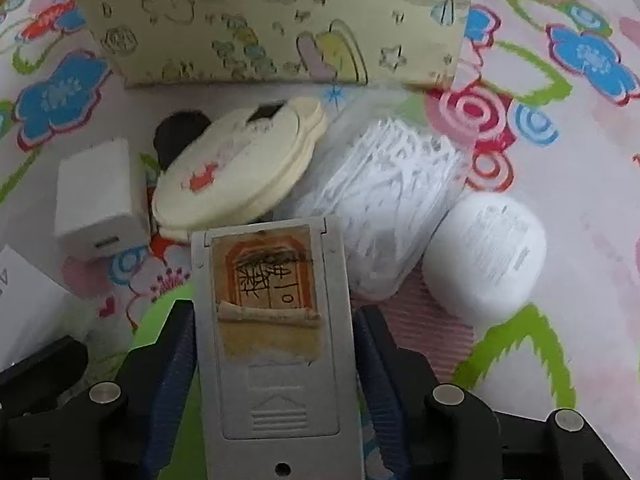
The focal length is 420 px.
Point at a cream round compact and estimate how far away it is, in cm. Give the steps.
Position in the image: (244, 164)
Edges: (167, 237), (314, 98)
Size in pixels = √((314 - 167)² + (237 - 98)²) = 202 px
Actual size ≈ 8.1 cm
Distance from the camera = focal length · actual size / size in pixels = 420 · 8.1 / 202 = 16.8 cm
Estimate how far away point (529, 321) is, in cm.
14.1
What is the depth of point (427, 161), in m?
0.168
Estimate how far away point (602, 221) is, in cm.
15.7
